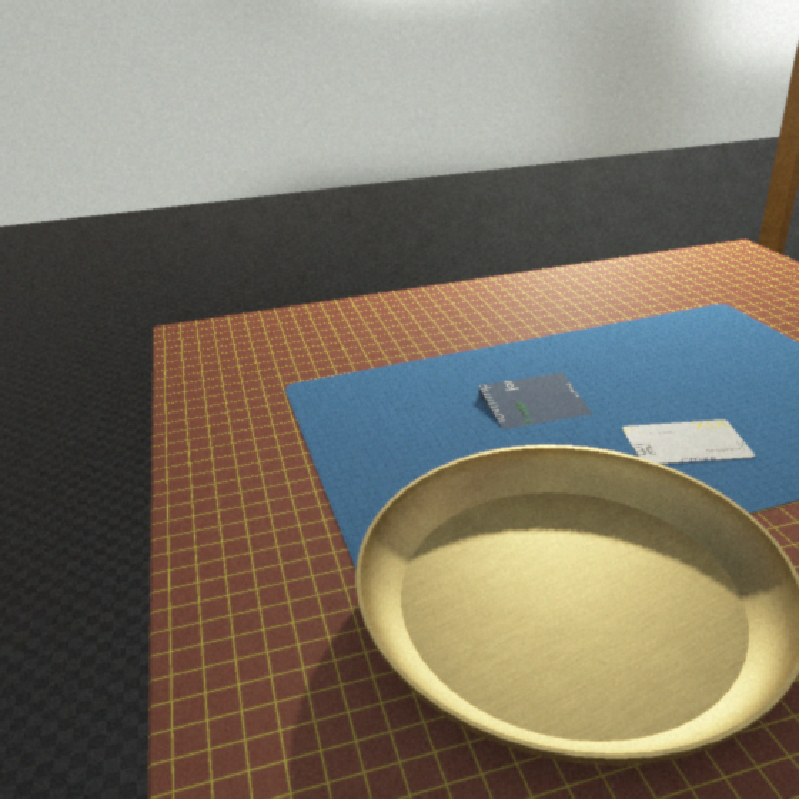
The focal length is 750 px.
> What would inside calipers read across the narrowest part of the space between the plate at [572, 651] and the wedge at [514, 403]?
7 centimeters
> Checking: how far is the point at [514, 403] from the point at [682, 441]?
14 centimeters
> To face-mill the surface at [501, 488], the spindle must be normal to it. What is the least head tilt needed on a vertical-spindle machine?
29°
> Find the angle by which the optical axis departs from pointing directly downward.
60°
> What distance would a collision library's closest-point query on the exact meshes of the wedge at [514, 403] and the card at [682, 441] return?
3 centimeters
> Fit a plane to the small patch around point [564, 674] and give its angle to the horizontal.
0°
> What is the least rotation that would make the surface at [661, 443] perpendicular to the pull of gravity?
0°
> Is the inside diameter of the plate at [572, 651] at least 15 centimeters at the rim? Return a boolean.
true
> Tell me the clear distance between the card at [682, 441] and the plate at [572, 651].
4 centimeters
